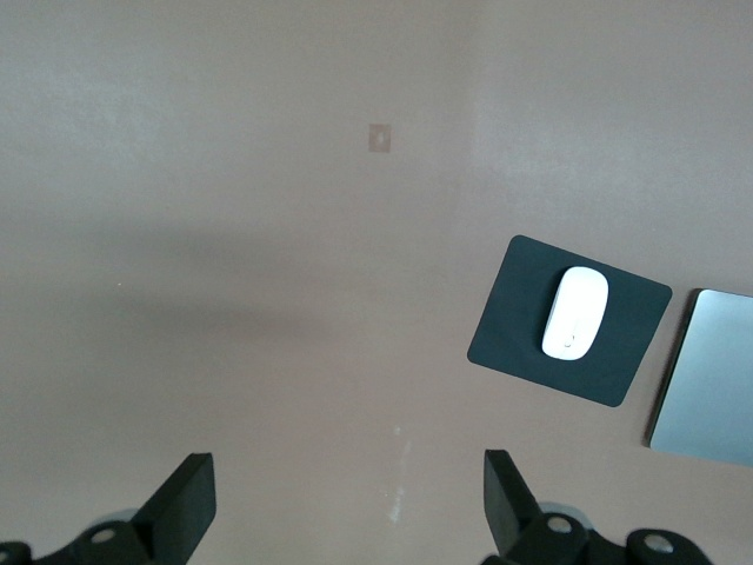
narrower than 3cm, the white mouse near (x=579, y=306)?
Answer:
no
